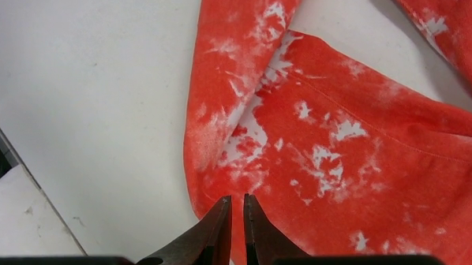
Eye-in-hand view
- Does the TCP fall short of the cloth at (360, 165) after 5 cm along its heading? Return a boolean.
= true
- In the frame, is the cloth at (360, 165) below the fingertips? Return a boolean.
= false
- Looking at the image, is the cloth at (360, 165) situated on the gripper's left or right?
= right
